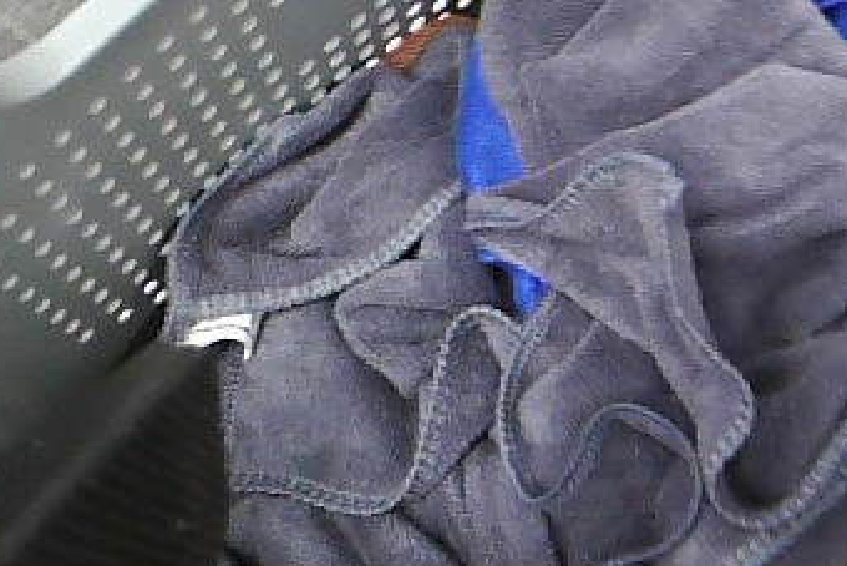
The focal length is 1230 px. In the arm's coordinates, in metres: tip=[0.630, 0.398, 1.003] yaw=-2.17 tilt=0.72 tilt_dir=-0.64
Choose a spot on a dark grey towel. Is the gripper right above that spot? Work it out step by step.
Dark grey towel: pixel (556, 532)
Going straight down, the gripper lands at: (551, 513)
Offset right in the picture: about 0.002 m
Offset up in the picture: about -0.005 m
Picture right, in the arm's axes = (cos(yaw), sin(yaw)) = (cos(-2.17), sin(-2.17)) = (-0.564, -0.826)
Picture up, in the arm's axes = (-sin(yaw), cos(yaw)) = (0.826, -0.564)
Move = offset right * picture right + offset up * picture up = 0.002 * (-0.564, -0.826) + (-0.005) * (0.826, -0.564) = (-0.005, 0.001) m
Goal = tip + move = (0.630, 0.398) + (-0.005, 0.001) = (0.625, 0.399) m
Distance to move = sqrt((-0.005)^2 + 0.001^2) = 0.005 m
Lined up (within 0.02 m)? 0.005 < 0.02, so yes
